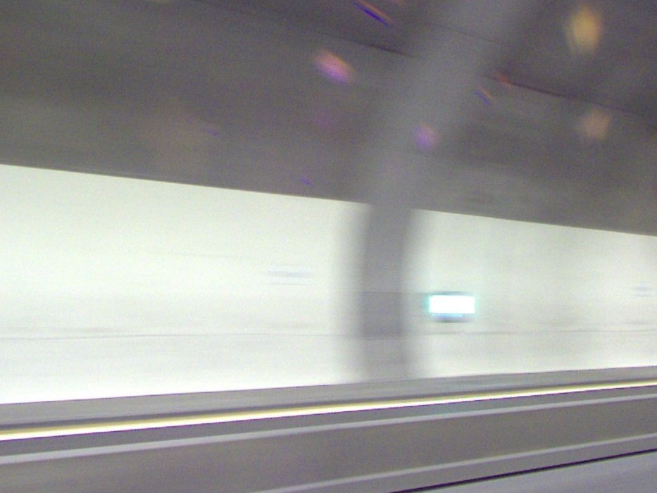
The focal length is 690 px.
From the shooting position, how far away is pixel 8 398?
8368 mm

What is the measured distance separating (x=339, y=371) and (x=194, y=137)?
4421mm

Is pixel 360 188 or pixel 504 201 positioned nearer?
pixel 360 188

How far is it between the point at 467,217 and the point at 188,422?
24.7 ft

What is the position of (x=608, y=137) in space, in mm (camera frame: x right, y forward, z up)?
(5473, 14512, 2036)

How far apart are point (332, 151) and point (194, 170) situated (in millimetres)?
2330

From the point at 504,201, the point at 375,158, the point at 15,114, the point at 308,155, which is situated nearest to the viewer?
the point at 15,114

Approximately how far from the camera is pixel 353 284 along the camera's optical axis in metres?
12.1

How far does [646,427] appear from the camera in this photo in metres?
7.35

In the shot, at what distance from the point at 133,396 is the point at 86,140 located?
3360 millimetres

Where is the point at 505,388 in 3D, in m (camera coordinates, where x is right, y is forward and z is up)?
(2.93, 11.77, -2.29)

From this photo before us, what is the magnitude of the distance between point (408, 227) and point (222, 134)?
4.16 metres

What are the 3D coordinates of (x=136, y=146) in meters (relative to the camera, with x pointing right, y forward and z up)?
(-2.64, 9.42, 1.31)

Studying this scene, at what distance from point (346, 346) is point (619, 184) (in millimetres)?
7528

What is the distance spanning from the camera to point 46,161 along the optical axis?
8.82 m

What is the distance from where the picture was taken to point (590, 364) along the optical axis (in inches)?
612

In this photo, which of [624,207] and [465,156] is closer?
[465,156]

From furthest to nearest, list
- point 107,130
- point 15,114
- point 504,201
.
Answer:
point 504,201, point 107,130, point 15,114

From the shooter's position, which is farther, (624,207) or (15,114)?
(624,207)

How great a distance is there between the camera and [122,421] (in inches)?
300

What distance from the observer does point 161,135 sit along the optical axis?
9575mm

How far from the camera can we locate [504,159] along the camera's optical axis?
43.8 ft

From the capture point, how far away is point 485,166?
43.2ft
